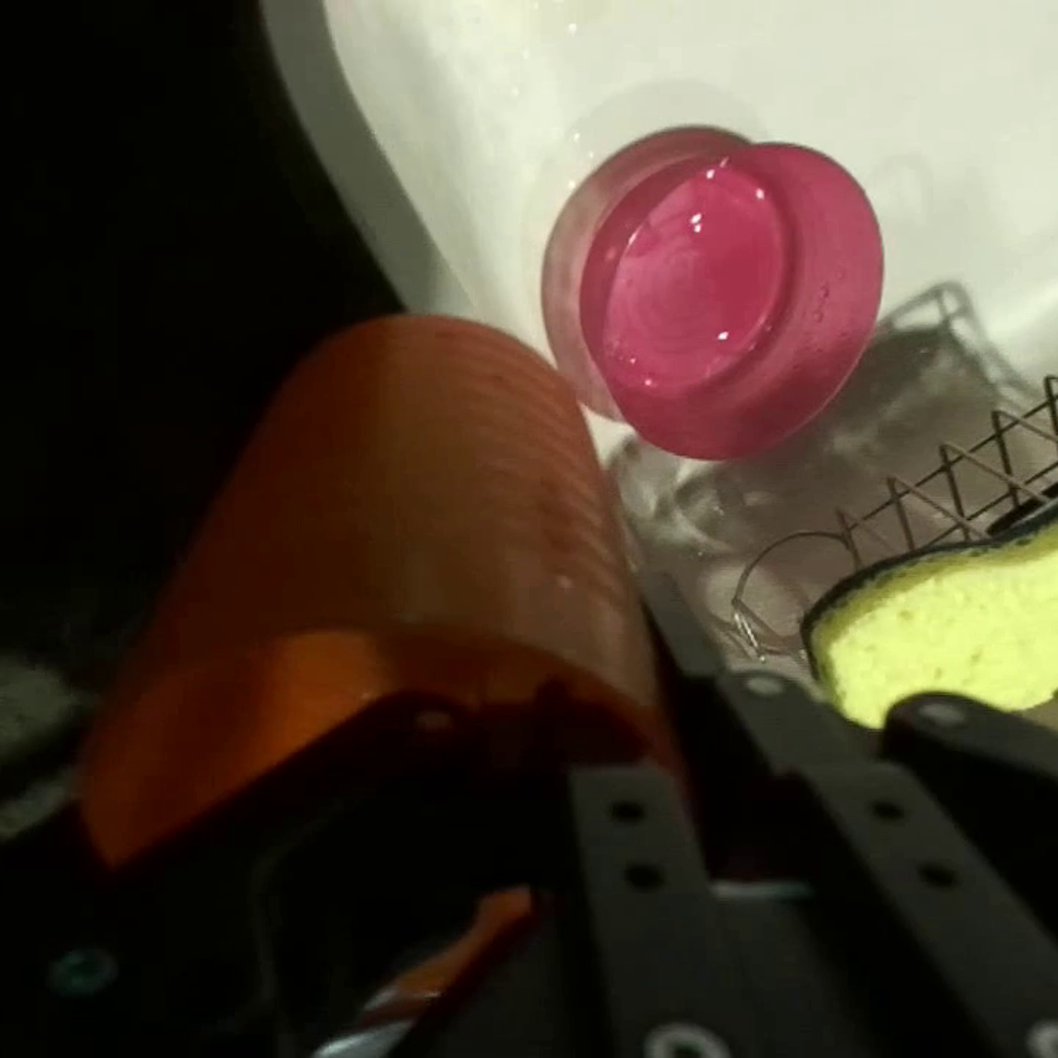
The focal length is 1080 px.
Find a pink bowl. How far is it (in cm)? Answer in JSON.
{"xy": [716, 244], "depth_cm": 43.4}
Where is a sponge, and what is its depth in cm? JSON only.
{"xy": [991, 619], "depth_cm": 34.3}
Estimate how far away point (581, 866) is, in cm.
9.0
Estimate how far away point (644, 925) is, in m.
0.08
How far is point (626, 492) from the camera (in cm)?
46.9
